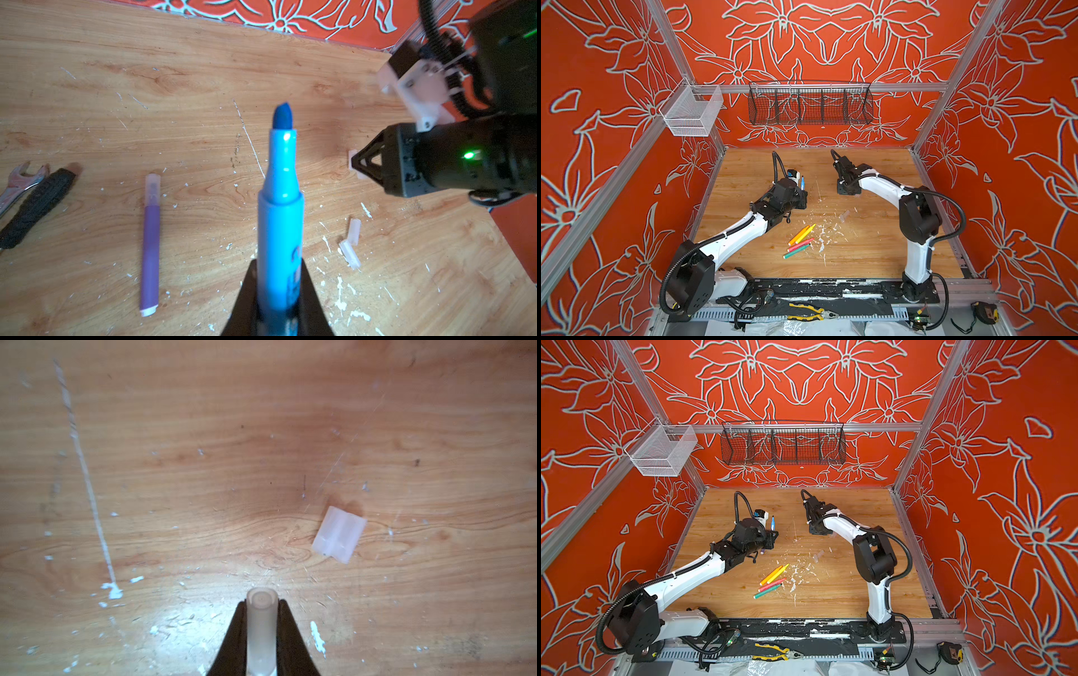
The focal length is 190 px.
How far away from the viewer does the spot at pixel x=314, y=269 sit in centimeters? Answer in JSON.
Answer: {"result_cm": 26.1}
How much farther from the viewer is the spot at pixel x=331, y=215 than the spot at pixel x=139, y=270 in centimeters? Answer in JSON.
Answer: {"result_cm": 10.6}
whats closer to the camera the spot at pixel x=184, y=56 or the purple pen at x=151, y=255
Answer in JSON.
Answer: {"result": "purple pen at x=151, y=255"}
The spot at pixel x=186, y=189 and the spot at pixel x=315, y=128: which of them is farther from the lens? Answer in JSON.
Answer: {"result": "spot at pixel x=315, y=128"}
what is distance of the spot at pixel x=99, y=226 to the camera
Measure in centimeters. Answer in JSON.
Answer: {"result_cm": 20.1}
